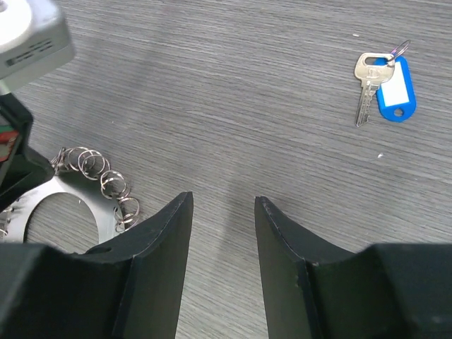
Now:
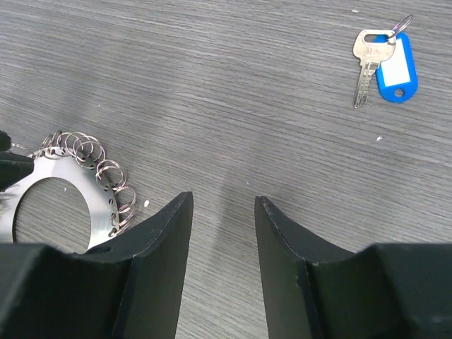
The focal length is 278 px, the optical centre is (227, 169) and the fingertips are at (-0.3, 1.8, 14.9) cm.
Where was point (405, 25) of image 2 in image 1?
[404, 49]
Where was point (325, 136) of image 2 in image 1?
[328, 153]
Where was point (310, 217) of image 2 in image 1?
[314, 230]
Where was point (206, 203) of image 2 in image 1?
[215, 216]
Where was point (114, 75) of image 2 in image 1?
[127, 94]
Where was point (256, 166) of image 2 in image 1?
[263, 181]
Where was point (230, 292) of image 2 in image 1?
[238, 302]
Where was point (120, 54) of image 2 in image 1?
[133, 74]
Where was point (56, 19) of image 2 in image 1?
[73, 40]
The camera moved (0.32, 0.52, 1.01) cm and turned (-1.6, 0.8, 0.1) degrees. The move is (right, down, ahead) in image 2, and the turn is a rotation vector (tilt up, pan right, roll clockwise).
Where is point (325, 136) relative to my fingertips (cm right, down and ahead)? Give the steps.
Match in image 1: (328, 153)
Lens distortion: small
Corrected for the turn = (328, 153) rotated by (1.6, -0.8, -0.1) degrees = (324, 145)
Parallax in y = 145 − 136 = 9 px, too small to triangulate
Estimated depth ≈ 18.7 cm
Right of the camera = (x − centre x) × depth / focal length = (325 − 227) × 18.7 / 278 = 6.6 cm
Down from the camera = (y − centre y) × depth / focal length = (136 − 169) × 18.7 / 278 = -2.2 cm
Offset = (right, down, depth) − fingertips = (6.6, -2.2, 18.7) − (-0.3, 1.8, 14.9) = (6.9, -4.0, 3.8) cm
Would closing now pinch that exact spot? no
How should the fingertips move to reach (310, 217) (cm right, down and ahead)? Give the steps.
Match in image 1: (314, 230)
Lens distortion: small
Corrected for the turn = (314, 230) rotated by (1.6, -0.8, -0.1) degrees = (309, 222)
Parallax in y = 222 − 217 = 5 px, too small to triangulate
Estimated depth ≈ 18.5 cm
Right of the camera = (x − centre x) × depth / focal length = (310 − 227) × 18.5 / 278 = 5.5 cm
Down from the camera = (y − centre y) × depth / focal length = (217 − 169) × 18.5 / 278 = 3.2 cm
Offset = (right, down, depth) − fingertips = (5.5, 3.2, 18.5) − (-0.3, 1.8, 14.9) = (5.8, 1.4, 3.6) cm
Would closing now pinch that exact spot? no
